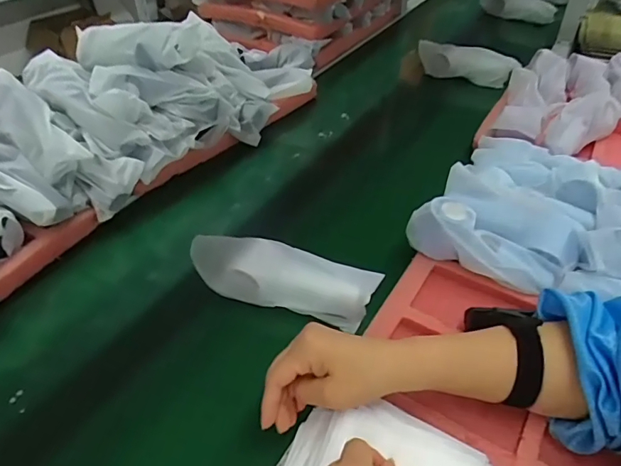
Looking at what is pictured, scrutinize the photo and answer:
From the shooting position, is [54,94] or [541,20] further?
[541,20]

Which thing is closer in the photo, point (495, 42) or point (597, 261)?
point (597, 261)

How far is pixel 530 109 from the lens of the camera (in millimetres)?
726

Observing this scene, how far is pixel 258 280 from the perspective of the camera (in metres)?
0.513

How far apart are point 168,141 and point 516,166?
48.6 centimetres

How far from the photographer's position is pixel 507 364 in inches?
15.26

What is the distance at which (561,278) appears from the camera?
0.499m

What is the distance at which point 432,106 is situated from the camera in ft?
3.544

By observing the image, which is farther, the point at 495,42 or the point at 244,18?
the point at 495,42

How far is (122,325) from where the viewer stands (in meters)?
0.519

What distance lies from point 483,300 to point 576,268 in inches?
4.25

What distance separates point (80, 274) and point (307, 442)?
435mm

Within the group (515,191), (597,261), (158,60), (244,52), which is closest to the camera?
(597,261)

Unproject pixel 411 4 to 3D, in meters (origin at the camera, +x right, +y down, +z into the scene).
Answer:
(0.325, -0.739, 1.515)

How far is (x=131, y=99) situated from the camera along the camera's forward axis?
65.4cm

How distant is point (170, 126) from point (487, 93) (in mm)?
676

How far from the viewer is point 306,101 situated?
90.8 centimetres

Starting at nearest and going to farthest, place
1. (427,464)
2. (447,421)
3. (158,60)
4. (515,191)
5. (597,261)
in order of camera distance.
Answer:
1. (427,464)
2. (447,421)
3. (597,261)
4. (515,191)
5. (158,60)

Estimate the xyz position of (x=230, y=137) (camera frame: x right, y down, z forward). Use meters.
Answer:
(-0.133, -0.159, 0.779)

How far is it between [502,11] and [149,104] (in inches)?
45.81

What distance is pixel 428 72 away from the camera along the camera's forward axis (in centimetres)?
102.3

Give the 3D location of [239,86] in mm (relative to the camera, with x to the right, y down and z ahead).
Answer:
(-118, -245, 781)

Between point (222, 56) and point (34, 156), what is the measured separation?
34.6cm
